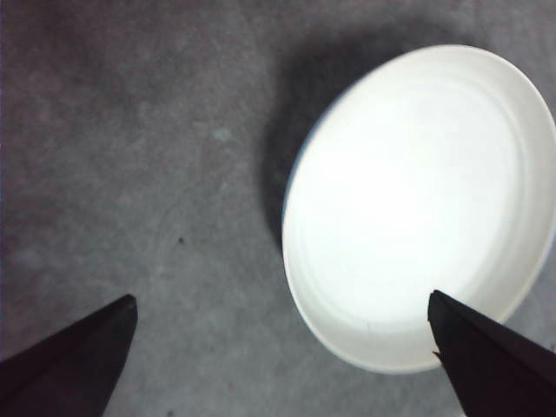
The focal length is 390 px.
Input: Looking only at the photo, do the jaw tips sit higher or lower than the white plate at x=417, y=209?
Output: The jaw tips are lower in the photo.
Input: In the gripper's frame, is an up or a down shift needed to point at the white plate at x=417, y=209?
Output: You'd move down.
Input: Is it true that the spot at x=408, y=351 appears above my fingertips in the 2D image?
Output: No.
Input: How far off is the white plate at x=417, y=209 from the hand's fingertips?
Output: Around 0.173m, I'd say.
